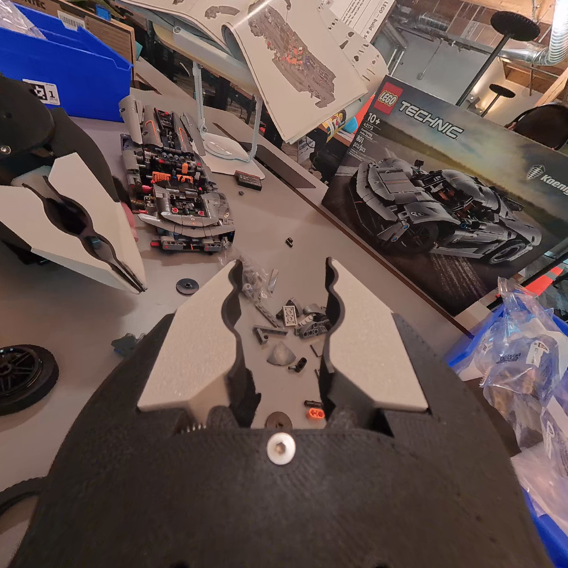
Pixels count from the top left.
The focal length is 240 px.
Q: At what distance from the camera does point column 66, row 409 appear?
A: About 16.3 cm.
Q: Point column 481, row 166 is how far from point column 190, row 203?
A: About 44.0 cm.
Q: What is the Euclidean distance between point column 54, row 443 and point column 66, row 409?
A: About 2.0 cm.
